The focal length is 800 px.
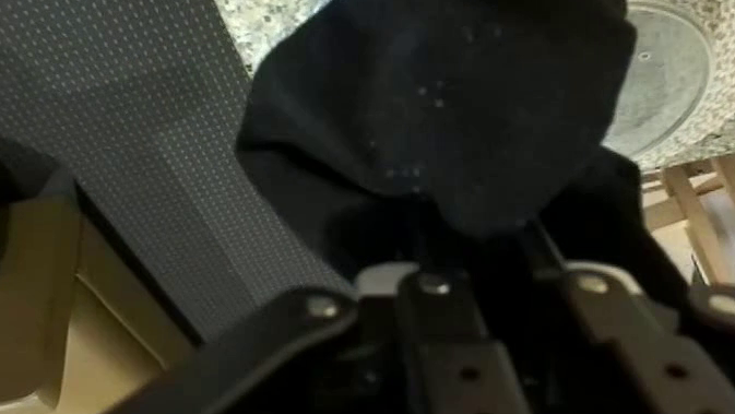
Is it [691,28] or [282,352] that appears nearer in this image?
[282,352]

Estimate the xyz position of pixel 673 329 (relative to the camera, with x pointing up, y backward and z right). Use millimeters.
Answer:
(-18, -122, 45)

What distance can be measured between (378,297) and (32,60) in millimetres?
1947

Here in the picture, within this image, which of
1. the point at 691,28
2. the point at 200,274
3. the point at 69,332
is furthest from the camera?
the point at 200,274

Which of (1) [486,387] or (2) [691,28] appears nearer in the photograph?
(1) [486,387]

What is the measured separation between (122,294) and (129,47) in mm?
790

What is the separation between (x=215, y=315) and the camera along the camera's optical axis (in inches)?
110.16

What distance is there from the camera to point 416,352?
105 millimetres

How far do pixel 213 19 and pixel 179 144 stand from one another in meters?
0.43

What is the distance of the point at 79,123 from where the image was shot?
2.05m

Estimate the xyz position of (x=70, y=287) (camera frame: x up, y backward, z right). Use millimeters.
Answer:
(-206, -2017, -760)

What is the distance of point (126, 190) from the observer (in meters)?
2.26

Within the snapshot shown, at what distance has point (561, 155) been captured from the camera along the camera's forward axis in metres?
0.14

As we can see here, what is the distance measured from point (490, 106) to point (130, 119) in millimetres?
2028

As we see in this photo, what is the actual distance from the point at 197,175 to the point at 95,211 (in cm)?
34.3

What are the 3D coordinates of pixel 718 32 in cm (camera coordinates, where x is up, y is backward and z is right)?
(16.9, -78.3, 33.6)

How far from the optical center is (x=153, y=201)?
2.32 metres

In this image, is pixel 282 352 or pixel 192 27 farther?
pixel 192 27

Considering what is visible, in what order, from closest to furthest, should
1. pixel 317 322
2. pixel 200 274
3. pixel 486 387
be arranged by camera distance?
pixel 486 387 → pixel 317 322 → pixel 200 274

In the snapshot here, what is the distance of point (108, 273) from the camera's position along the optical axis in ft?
7.45

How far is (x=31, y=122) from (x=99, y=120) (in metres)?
0.17

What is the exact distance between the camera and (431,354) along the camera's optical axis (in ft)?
0.34

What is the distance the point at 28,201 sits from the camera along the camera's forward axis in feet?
7.08
